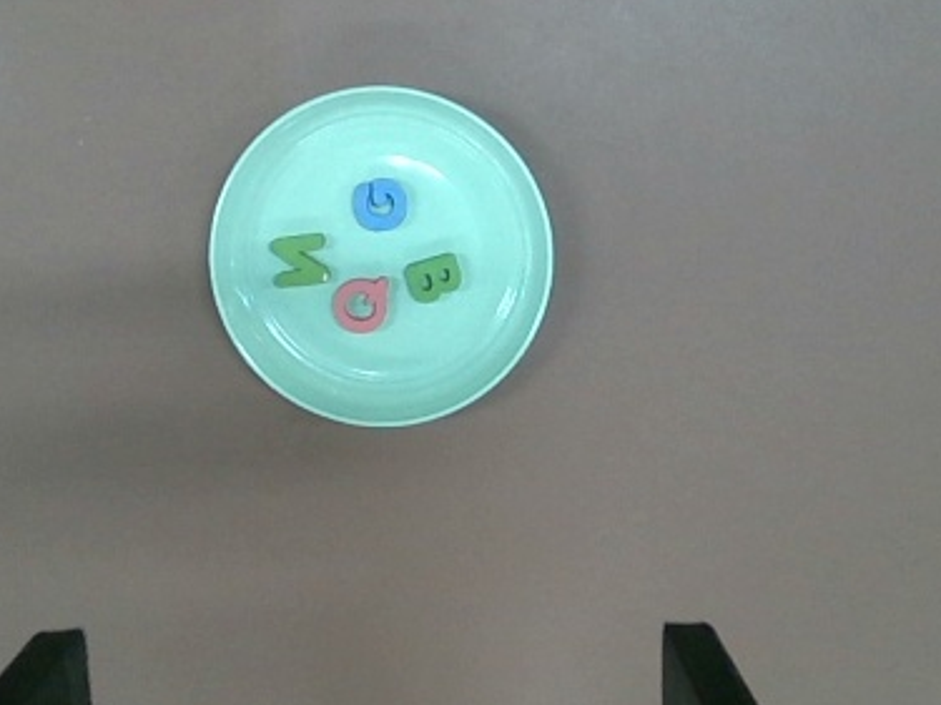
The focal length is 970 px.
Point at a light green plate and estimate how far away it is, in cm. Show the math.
Pixel: (380, 229)
Opposite edges: (209, 255), (550, 255)
Size in the image = 550 - 209 = 341 px
Real size ~ 19.9 cm
Distance = focal length * real size / size in the image = 970 * 19.9 / 341 = 56.6 cm
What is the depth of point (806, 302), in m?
0.588
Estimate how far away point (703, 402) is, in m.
0.600
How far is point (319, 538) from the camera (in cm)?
62.2
